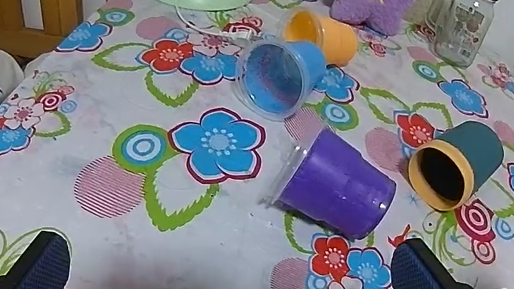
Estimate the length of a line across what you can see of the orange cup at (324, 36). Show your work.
Real size ≈ 9.1 cm
Opposite edges: (289, 17), (354, 53)
Apparent size = √((354 - 289)² + (53 - 17)²) = 74 px
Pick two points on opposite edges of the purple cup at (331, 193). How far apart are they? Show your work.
Real size ≈ 5.8 cm
Opposite edges: (316, 220), (358, 151)
Apparent size = √((358 - 316)² + (220 - 151)²) = 81 px
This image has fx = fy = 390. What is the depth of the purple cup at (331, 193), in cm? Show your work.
Depth = focal length · real size / apparent size = 390 · 5.8 / 81 = 27.9 cm
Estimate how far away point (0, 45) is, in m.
0.822
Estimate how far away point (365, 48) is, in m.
0.540
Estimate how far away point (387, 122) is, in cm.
40.7
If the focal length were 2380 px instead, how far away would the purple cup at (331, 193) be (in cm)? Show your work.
Depth = focal length · real size / apparent size = 2380 · 5.8 / 81 = 170.4 cm
